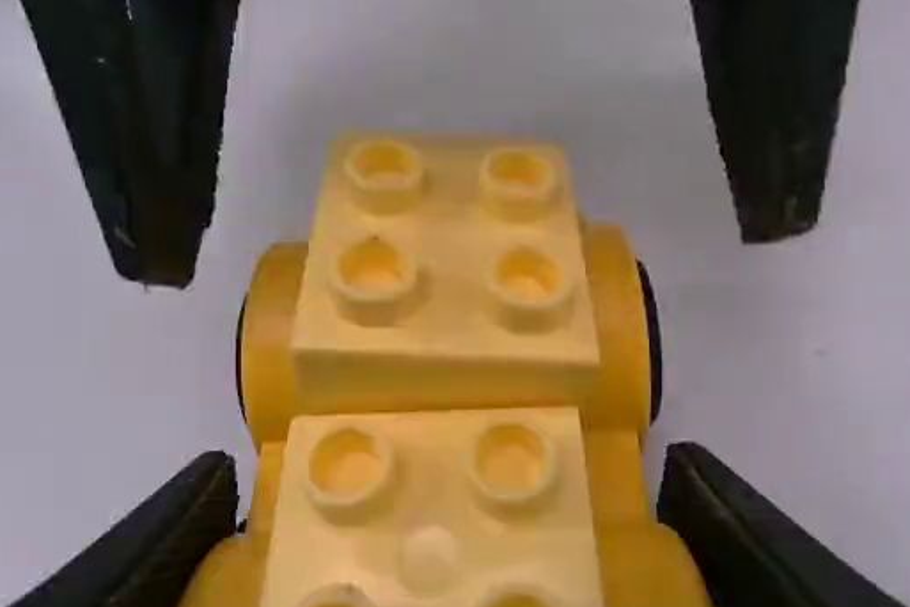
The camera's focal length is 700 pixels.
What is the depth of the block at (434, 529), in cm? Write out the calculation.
Actual span ~ 3.1 cm
Opposite edges: (274, 529), (593, 529)
Span in pixels = 593 - 274 = 319 px
Distance = focal length * actual span / span in pixels = 700 * 3.1 / 319 = 6.8 cm
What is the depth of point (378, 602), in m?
0.06
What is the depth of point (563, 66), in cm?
18.3
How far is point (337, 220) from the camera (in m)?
0.08
